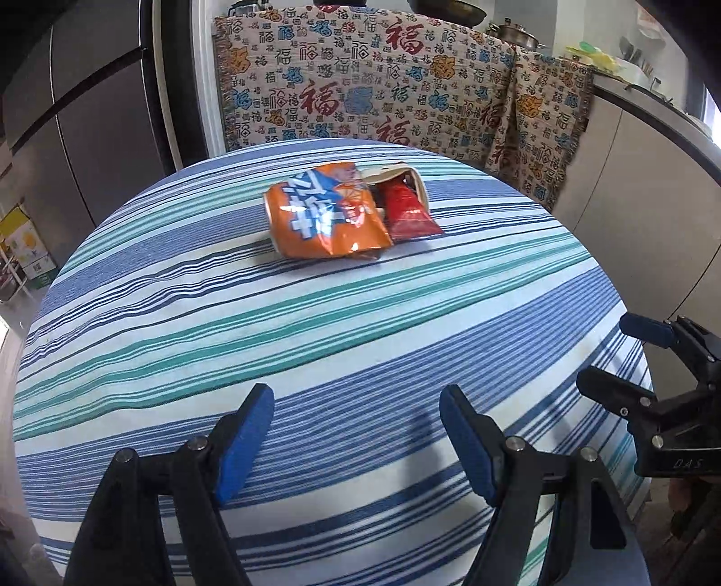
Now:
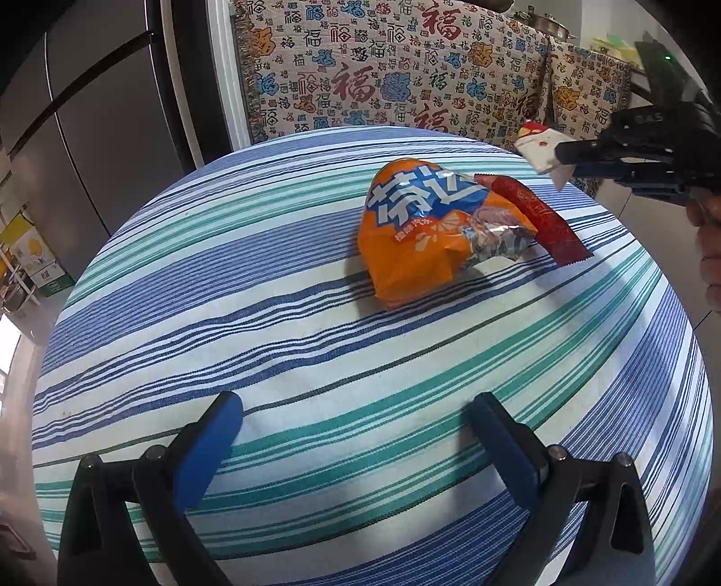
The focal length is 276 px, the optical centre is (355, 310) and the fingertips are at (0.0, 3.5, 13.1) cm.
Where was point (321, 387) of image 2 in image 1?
[192, 310]
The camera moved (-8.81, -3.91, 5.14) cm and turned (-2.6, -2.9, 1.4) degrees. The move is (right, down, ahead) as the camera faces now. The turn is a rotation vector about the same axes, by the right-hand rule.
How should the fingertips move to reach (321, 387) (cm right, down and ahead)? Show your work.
Same point in image 1: (192, 310)
Lens distortion: too large to triangulate
Depth ≈ 11.9 cm
Right of the camera = (x - centre x) × depth / focal length = (321 - 355) × 11.9 / 276 = -1.5 cm
Down from the camera = (y - centre y) × depth / focal length = (387 - 310) × 11.9 / 276 = 3.3 cm
From the fingertips = (right, down, depth) - fingertips = (-1.5, 3.3, 11.9) - (0.0, 3.5, 13.1) = (-1.5, -0.2, -1.2) cm
Is that point where the fingertips would close? yes
